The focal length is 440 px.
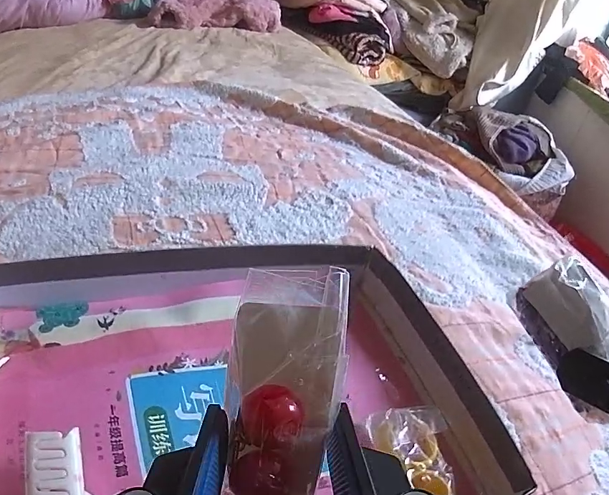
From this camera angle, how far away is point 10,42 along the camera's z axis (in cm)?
86.8

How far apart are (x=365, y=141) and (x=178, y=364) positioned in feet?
1.60

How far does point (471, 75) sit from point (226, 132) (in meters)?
1.37

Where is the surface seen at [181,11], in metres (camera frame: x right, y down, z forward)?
(-0.339, -0.702, 1.125)

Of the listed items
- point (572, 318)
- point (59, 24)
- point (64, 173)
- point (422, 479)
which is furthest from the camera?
point (59, 24)

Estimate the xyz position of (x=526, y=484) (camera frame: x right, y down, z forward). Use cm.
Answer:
(13.5, 13.3, 20.8)

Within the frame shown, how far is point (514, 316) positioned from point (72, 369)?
0.39 m

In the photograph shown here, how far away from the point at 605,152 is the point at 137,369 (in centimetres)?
187.2

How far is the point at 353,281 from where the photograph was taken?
36.1 cm

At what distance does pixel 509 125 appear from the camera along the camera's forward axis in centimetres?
150.2

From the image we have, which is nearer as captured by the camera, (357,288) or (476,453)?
(476,453)

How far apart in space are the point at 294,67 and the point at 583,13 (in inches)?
56.08

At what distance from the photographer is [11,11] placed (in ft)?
3.05

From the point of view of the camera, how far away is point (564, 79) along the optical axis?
63.07 inches

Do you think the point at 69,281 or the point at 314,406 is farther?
the point at 69,281

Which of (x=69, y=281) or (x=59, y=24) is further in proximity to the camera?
(x=59, y=24)

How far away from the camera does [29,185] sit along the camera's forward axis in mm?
369

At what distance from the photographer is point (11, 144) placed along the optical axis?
1.416 ft

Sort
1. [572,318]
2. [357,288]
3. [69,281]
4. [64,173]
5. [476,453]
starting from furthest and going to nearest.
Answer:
[64,173]
[357,288]
[69,281]
[476,453]
[572,318]

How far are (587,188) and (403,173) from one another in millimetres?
1386

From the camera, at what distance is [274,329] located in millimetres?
116

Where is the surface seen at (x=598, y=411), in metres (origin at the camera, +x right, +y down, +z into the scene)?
(0.121, 0.061, 0.141)

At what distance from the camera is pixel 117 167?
1.426 feet
